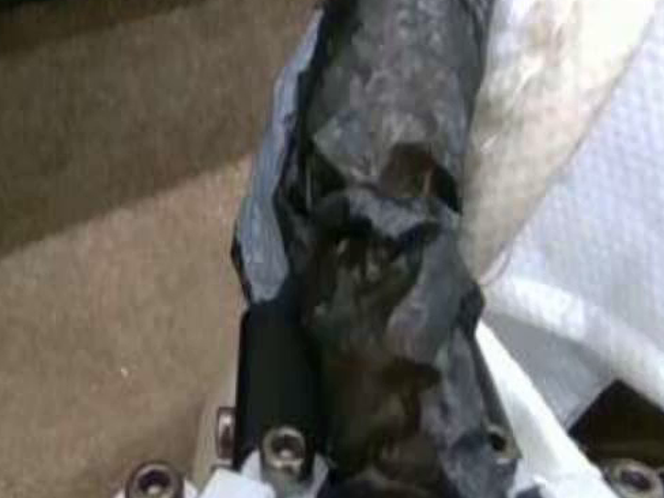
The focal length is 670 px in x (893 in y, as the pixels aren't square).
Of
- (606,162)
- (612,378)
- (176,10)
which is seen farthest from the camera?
(176,10)

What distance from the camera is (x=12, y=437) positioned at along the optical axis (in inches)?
15.41

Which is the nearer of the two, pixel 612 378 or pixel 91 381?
pixel 612 378

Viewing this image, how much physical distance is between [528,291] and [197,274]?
313mm

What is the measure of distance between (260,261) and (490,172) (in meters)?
0.045

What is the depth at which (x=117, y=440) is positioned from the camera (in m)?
0.413

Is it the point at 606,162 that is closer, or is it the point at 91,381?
the point at 606,162

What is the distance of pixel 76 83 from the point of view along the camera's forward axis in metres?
0.504

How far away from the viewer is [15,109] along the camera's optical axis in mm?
477

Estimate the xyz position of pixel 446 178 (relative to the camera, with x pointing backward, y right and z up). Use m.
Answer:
(-0.100, 0.017, 0.008)

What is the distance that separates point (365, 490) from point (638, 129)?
12.1 centimetres

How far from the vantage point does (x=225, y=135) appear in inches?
21.05

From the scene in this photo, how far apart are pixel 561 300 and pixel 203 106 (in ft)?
1.275

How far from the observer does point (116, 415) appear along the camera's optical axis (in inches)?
16.51

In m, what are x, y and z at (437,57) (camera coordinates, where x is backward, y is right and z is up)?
(-0.104, 0.016, 0.022)

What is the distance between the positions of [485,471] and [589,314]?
127mm

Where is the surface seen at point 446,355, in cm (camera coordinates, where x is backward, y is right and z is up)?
(-9.1, 1.5, -1.1)

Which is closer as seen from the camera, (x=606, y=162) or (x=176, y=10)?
(x=606, y=162)

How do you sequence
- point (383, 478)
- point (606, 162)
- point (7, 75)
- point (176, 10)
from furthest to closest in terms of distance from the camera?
point (176, 10), point (7, 75), point (606, 162), point (383, 478)

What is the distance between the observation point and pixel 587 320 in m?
0.202

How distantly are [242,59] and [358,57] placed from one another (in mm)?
484

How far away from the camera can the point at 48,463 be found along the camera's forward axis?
394 millimetres

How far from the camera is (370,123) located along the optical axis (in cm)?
10.1
